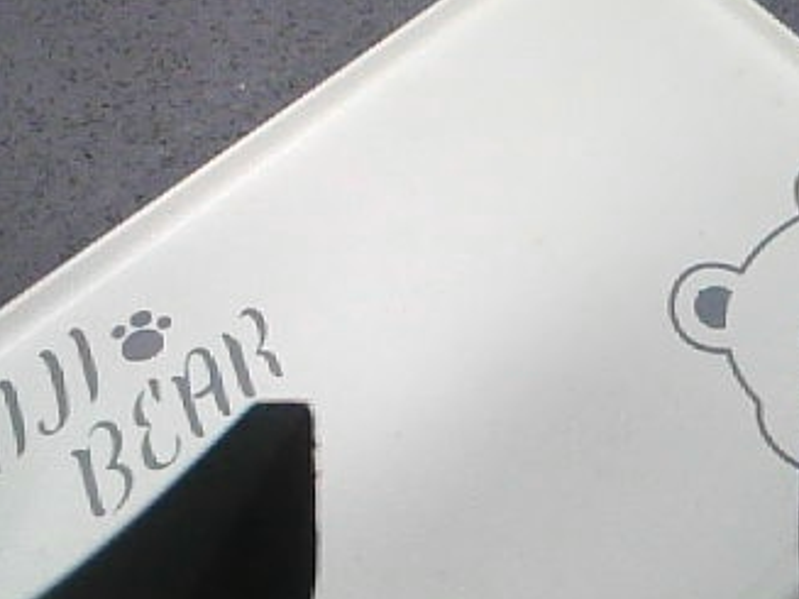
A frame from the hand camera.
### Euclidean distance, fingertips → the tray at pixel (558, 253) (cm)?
32.8cm

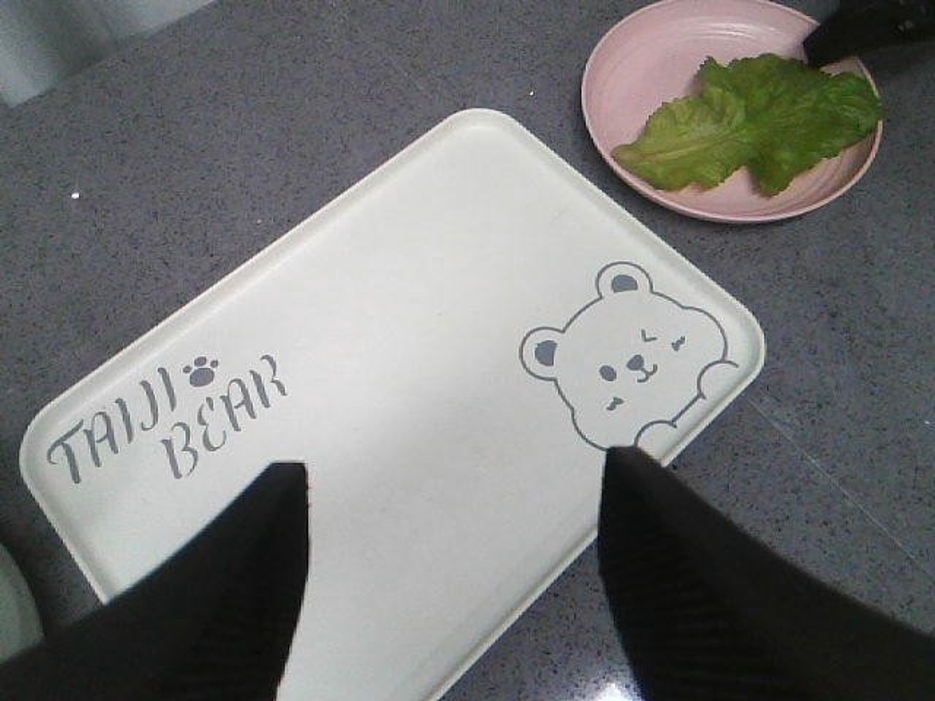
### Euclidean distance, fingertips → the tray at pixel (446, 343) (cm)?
31.6cm

